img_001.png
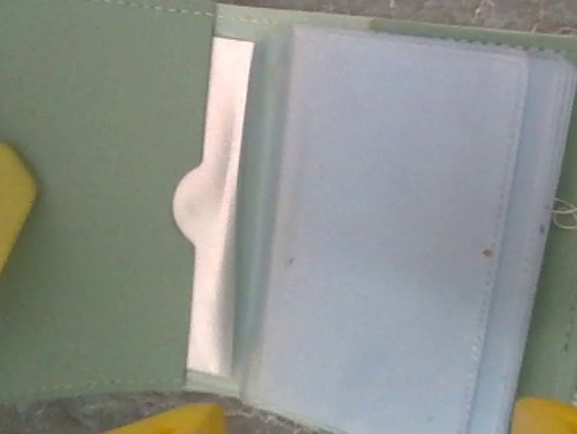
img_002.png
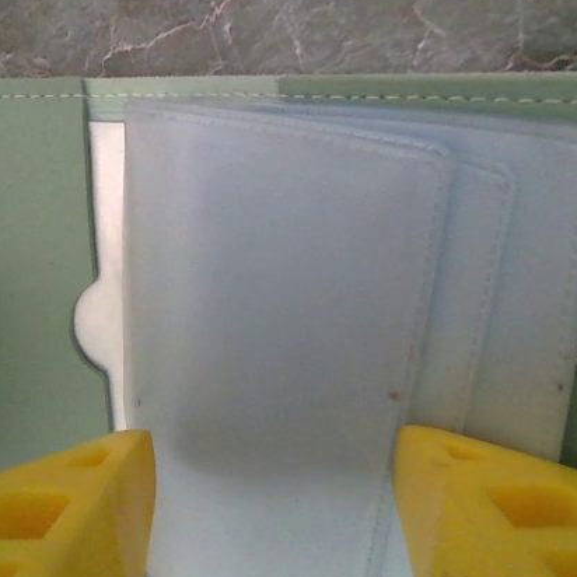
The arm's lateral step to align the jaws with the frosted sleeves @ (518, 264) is 0.035 m to the right.
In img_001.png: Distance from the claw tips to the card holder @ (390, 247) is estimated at 0.054 m.
